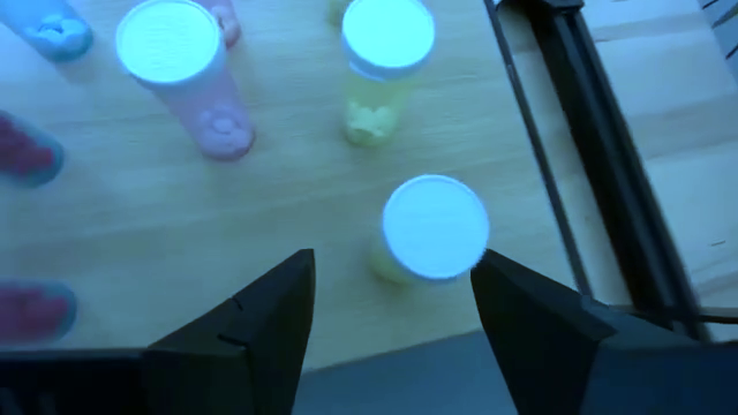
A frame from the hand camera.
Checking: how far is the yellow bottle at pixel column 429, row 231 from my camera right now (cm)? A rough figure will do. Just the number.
9
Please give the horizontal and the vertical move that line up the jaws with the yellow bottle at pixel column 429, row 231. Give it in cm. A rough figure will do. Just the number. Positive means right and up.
(+0, +2)
